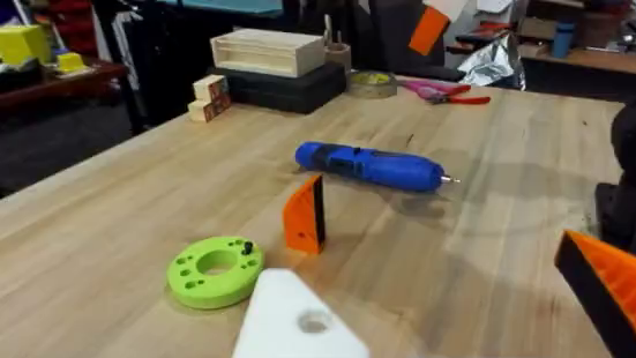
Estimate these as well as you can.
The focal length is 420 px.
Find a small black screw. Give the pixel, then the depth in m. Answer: <247, 245>, 0.410m
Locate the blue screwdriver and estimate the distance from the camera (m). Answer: <369, 165>, 0.542m
